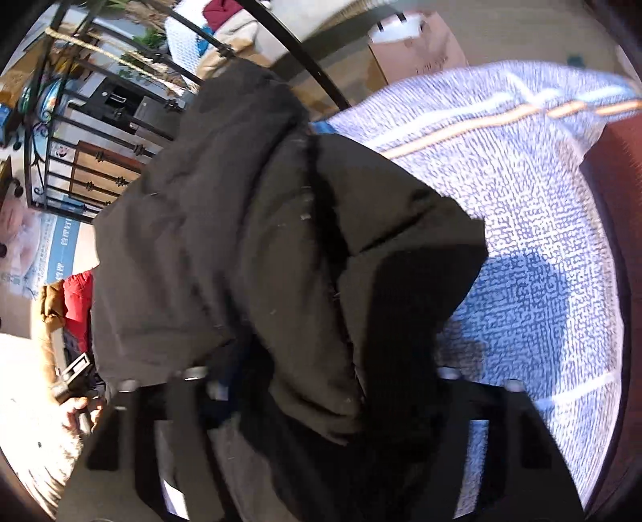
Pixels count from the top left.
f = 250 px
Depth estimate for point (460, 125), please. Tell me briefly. Point (460, 125) lies at roughly 11.7 centimeters from the camera.
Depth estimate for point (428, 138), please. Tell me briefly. Point (428, 138) lies at roughly 13.0 centimeters from the camera.
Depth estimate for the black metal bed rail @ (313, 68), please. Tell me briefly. The black metal bed rail @ (313, 68) lies at roughly 47.2 centimeters from the camera.
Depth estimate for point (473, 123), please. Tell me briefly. Point (473, 123) lies at roughly 11.1 centimeters from the camera.
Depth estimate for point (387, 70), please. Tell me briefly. Point (387, 70) lies at roughly 53.5 centimeters from the camera.
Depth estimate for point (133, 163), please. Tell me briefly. Point (133, 163) lies at roughly 73.2 centimeters from the camera.
